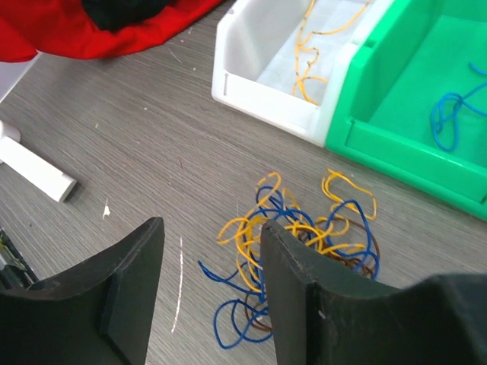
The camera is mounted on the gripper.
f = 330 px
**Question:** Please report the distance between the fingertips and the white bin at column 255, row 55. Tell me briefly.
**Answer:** Close to 225 millimetres.

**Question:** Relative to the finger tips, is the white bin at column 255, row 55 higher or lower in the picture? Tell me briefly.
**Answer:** In the picture, the white bin at column 255, row 55 appears higher than the finger tips.

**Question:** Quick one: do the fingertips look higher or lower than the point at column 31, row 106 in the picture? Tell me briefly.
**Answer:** The fingertips are lower in the picture.

